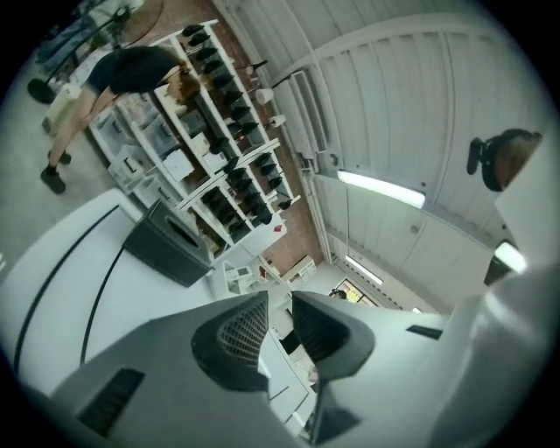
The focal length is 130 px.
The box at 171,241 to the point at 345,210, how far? 3.36 m
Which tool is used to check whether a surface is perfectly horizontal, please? A spirit level.
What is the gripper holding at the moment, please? Nothing, it's empty.
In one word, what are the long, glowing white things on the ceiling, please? Lights
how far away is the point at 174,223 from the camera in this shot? 0.30 m
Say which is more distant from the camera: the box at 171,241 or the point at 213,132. the point at 213,132
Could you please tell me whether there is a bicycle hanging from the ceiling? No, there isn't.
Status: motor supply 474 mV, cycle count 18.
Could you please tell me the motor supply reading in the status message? The motor supply reading is 474 mV.
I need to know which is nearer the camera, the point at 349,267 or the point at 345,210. the point at 345,210
